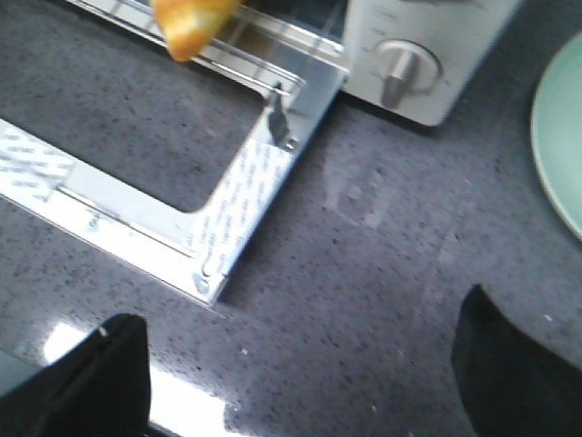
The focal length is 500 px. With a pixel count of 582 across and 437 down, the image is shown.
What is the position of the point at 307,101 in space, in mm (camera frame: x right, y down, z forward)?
(10, -71, 302)

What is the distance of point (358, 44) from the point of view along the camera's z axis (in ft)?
0.879

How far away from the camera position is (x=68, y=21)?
0.365 meters

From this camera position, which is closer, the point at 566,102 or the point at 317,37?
the point at 317,37

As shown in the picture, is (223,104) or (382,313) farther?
(223,104)

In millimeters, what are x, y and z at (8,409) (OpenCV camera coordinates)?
(-42, 28, 76)

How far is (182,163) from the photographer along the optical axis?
1.093 ft

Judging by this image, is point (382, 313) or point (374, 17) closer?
point (374, 17)

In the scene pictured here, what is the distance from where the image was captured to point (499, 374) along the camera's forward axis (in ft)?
0.308

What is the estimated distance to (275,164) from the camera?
289mm

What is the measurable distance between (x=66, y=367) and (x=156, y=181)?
9.88 inches

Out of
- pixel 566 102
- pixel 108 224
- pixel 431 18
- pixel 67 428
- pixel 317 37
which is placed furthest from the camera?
pixel 566 102

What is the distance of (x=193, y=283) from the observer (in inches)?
10.81

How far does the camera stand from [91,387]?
89mm

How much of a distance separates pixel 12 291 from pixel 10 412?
0.268 m

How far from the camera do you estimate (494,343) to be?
0.313 feet

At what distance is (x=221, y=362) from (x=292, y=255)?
0.249 feet

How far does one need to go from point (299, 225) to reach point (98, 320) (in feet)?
0.442

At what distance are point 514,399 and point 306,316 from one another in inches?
8.68

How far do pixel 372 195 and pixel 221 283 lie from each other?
0.116m

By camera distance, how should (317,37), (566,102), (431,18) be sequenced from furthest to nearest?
(566,102)
(317,37)
(431,18)

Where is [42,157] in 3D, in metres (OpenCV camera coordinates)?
(-0.147, -0.036, 0.299)

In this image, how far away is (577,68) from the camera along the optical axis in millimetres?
337
